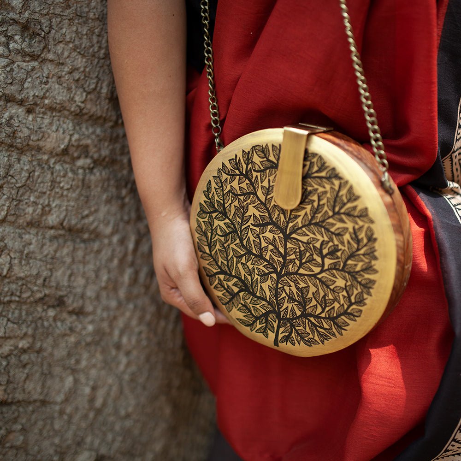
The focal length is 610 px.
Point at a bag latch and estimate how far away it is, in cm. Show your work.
Pixel: (293, 163)
Edge pixels: (283, 208), (303, 123)
Span in pixels = sqrt((303 - 283)**2 + (208 - 123)**2) = 87 px
Physical span ~ 6.7 cm
Depth = focal length * physical span / span in pixels = 610 * 6.7 / 87 = 47.0 cm
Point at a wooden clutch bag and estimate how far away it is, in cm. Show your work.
Pixel: (301, 245)
Edge pixels: (218, 156), (376, 324)
Span in pixels = sqrt((376 - 218)**2 + (324 - 156)**2) = 231 px
Physical span ~ 18.4 cm
Depth = focal length * physical span / span in pixels = 610 * 18.4 / 231 = 48.6 cm
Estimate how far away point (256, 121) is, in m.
0.51
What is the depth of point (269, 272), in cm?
50.4
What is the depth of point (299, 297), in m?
0.49
